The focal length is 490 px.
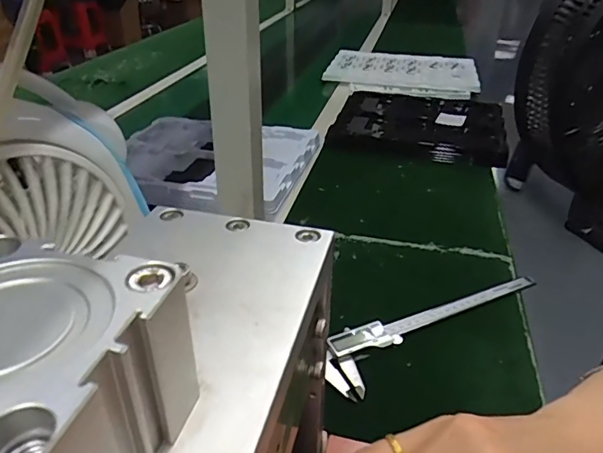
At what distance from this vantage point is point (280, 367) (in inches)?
5.45

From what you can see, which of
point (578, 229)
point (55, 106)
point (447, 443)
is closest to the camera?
point (447, 443)

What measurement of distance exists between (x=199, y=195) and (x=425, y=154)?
405 millimetres

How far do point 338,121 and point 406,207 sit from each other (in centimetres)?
27.1

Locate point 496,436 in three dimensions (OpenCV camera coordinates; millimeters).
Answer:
(81, 87, 204)

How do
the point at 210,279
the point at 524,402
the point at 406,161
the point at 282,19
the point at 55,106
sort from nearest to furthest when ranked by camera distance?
the point at 210,279, the point at 55,106, the point at 524,402, the point at 406,161, the point at 282,19

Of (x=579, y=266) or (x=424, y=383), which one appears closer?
(x=424, y=383)

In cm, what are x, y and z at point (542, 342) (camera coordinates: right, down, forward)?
(108.1, 52.0, 220.4)

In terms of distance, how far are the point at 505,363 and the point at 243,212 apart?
0.294m

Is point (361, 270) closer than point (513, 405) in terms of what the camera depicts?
No

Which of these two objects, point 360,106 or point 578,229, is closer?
point 360,106

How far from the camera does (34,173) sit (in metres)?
0.326

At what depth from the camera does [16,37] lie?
0.243m

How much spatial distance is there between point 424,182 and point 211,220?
621 mm

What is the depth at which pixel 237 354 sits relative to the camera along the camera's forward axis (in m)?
0.142

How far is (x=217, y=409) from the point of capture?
12.7 centimetres

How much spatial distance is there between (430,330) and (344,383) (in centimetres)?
11.5

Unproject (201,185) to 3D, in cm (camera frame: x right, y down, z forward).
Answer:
(-14.1, -5.7, 68.9)

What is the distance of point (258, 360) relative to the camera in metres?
0.140

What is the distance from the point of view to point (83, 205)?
362mm

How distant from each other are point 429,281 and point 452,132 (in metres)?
0.449

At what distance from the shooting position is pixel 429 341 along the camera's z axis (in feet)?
1.573

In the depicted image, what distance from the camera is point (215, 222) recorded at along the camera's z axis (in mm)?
205
